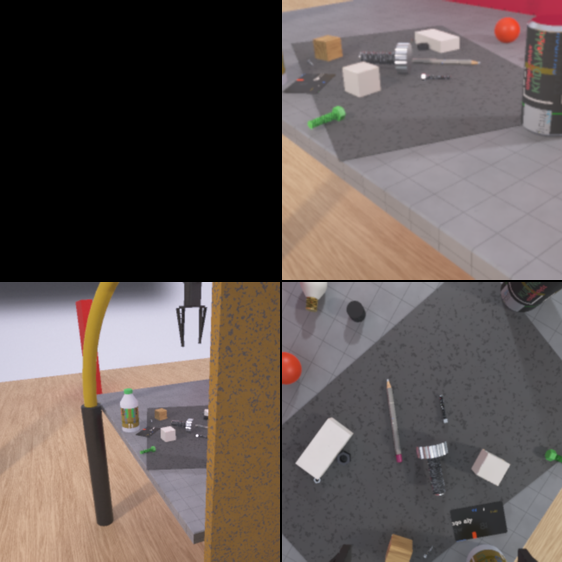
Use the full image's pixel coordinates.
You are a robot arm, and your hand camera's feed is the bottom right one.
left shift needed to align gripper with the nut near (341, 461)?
Yes.
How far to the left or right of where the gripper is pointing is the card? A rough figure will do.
9 centimetres right.
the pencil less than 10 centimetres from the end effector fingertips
No.
